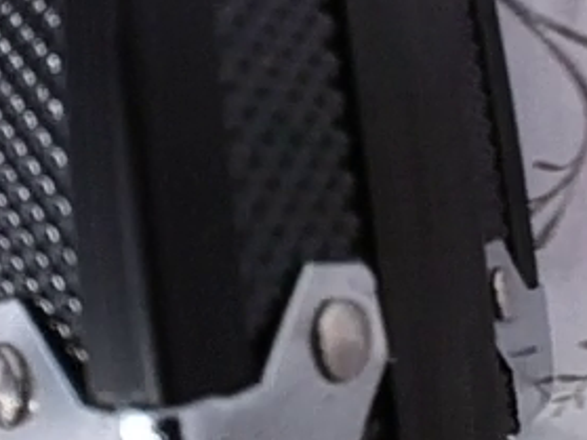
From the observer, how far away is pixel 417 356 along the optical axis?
0.06m

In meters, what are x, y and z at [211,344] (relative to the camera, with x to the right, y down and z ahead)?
(-0.005, 0.008, 0.046)

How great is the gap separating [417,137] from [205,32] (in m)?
0.02

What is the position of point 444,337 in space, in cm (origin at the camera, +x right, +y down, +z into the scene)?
(1.4, 1.1, 6.5)

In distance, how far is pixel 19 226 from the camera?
54 millimetres

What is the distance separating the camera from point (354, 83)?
5.9 centimetres

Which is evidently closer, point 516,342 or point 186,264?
point 186,264

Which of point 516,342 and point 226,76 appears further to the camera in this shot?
point 516,342

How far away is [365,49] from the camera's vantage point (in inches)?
2.38

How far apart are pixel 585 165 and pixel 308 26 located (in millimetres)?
44

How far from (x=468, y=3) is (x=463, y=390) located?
45 millimetres

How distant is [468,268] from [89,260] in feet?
0.12

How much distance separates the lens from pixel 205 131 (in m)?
0.05

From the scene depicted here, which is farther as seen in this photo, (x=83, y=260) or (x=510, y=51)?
(x=510, y=51)

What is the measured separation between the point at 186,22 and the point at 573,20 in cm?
5.6

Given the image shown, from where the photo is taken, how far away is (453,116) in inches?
2.76

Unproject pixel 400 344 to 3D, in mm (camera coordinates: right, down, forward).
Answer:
(9, 11, 60)

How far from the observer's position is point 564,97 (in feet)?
0.28

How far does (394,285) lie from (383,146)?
0.47 inches

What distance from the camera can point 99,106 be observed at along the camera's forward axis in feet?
0.15

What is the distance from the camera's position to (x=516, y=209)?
8.3 centimetres
